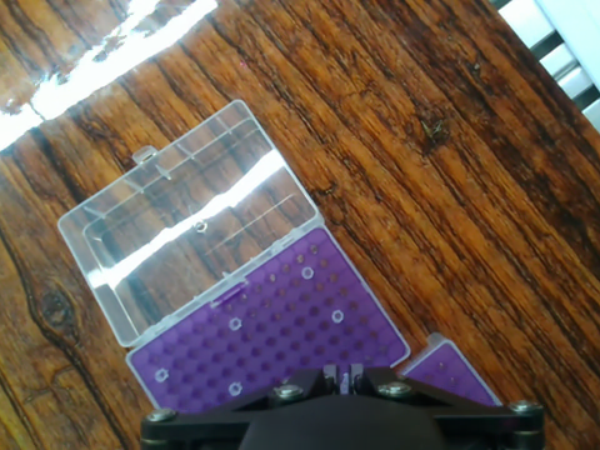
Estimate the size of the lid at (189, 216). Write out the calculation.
Real span ≈ 13.1 cm
Edges: (85, 278), (284, 161)
Apparent span = √((284 − 85)² + (278 − 161)²) = 231 px
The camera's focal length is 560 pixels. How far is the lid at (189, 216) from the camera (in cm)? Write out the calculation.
Depth = focal length × real span / apparent span = 560 × 13.1 / 231 = 31.8 cm
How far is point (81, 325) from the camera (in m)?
0.338
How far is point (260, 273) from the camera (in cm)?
29.1
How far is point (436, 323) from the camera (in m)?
0.332
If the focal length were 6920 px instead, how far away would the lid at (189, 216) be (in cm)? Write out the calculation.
Depth = focal length × real span / apparent span = 6920 × 13.1 / 231 = 392.4 cm
